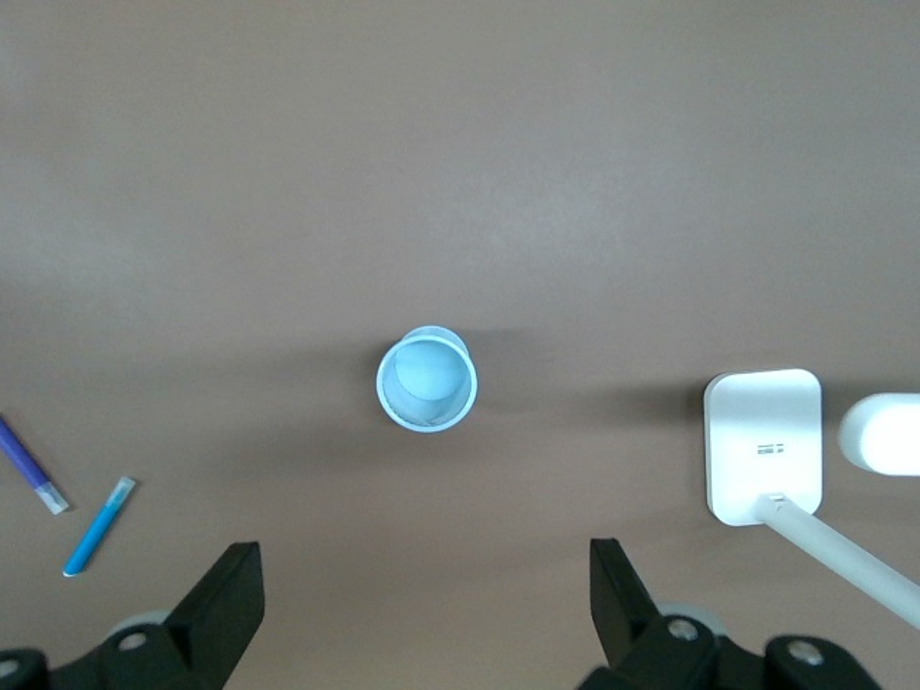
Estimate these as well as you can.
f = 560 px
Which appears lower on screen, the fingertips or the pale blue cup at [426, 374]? The fingertips
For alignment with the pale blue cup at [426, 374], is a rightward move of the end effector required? No
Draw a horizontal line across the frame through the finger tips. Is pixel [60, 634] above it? No
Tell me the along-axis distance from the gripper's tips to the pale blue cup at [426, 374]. 42.8 centimetres
